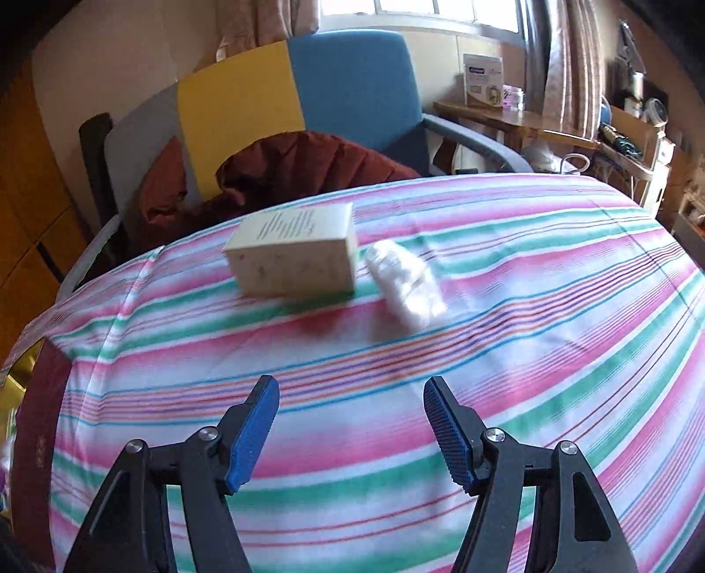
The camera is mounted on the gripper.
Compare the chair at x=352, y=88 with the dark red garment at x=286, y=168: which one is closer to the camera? the dark red garment
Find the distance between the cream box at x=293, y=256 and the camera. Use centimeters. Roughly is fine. 19 centimeters
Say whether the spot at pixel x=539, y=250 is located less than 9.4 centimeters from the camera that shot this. no
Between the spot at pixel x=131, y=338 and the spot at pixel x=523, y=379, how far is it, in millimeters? 334 millimeters
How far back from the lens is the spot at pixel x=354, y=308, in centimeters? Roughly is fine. 20 centimeters
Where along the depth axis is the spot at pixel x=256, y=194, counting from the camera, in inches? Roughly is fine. 18 inches
